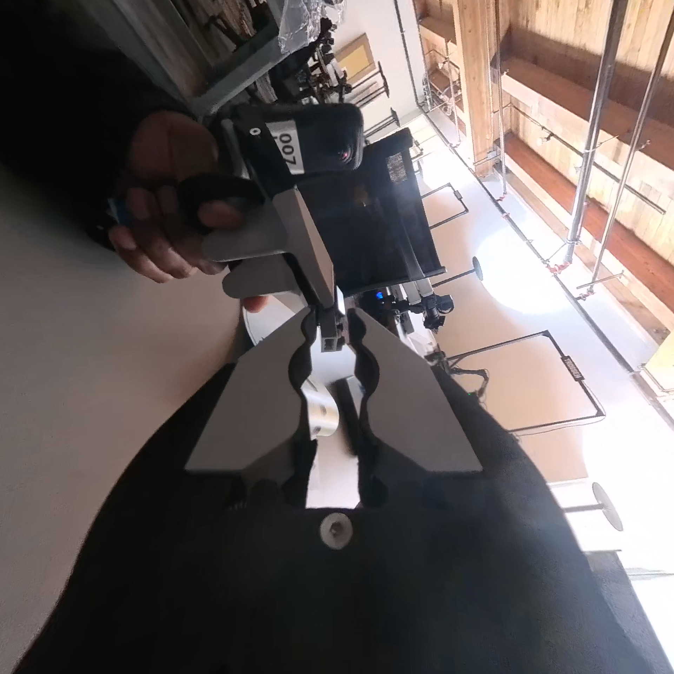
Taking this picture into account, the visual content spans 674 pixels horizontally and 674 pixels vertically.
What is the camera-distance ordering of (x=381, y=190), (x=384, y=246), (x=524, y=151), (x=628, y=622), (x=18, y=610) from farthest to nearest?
(x=524, y=151), (x=628, y=622), (x=384, y=246), (x=381, y=190), (x=18, y=610)

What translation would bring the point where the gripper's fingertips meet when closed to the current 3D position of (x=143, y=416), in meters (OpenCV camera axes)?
(-0.122, 0.066, 0.028)

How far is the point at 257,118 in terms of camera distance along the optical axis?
0.524 feet

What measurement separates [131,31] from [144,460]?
5.771 ft

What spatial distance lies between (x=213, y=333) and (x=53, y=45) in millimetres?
191

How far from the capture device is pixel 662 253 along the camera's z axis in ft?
10.117

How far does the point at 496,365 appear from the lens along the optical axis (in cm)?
369.6

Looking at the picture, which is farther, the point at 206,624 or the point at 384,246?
the point at 384,246

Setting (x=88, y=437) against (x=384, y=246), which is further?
(x=384, y=246)

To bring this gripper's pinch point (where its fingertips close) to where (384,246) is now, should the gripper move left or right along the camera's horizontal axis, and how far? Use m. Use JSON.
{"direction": "right", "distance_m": 0.150}

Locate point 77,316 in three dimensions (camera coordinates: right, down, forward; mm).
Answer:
(-153, -12, 166)

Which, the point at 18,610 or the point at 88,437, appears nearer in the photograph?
the point at 18,610

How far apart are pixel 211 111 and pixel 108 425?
5.411 ft

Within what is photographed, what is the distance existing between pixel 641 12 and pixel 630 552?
4.760 metres

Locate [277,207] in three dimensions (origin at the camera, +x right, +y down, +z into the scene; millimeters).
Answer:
(-31, -66, 145)

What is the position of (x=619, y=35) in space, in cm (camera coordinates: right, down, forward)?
(213.1, -227.4, 213.4)

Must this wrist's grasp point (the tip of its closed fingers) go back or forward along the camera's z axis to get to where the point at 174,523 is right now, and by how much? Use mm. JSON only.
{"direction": "back", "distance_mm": 99}

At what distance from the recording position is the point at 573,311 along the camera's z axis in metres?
3.717

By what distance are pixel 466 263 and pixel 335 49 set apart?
4.406 metres

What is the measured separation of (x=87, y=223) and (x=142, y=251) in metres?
0.055

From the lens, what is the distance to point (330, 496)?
0.347 metres

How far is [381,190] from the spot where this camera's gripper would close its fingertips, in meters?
0.715

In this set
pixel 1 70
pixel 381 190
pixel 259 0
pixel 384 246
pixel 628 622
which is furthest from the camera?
pixel 628 622

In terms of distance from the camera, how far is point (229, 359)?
267mm

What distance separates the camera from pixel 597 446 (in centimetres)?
300.6

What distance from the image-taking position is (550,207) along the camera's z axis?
4.226 metres

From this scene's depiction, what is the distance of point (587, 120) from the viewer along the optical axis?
3015 millimetres
